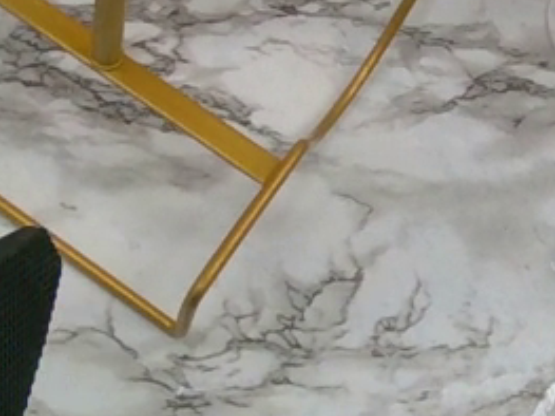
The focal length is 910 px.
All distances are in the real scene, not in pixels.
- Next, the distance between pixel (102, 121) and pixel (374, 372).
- Roughly 14 cm
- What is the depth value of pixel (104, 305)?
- Roughly 34 cm
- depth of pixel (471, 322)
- Roughly 36 cm
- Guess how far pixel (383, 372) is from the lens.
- Roughly 34 cm
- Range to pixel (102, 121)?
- Roughly 36 cm
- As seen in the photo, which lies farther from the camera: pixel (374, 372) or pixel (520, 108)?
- Pixel (520, 108)
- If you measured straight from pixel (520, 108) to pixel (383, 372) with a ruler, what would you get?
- Roughly 14 cm
